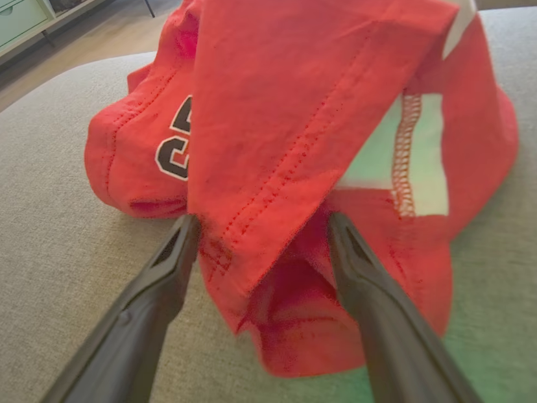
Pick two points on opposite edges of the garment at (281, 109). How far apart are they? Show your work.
Physical size ~ 15.2 cm
Edge pixels: (165, 26), (455, 233)
Size in the image = sqrt((455 - 165)**2 + (233 - 26)**2) = 356 px
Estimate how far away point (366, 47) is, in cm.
9.6
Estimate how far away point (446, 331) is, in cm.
10.1
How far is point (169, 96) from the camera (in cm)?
14.4
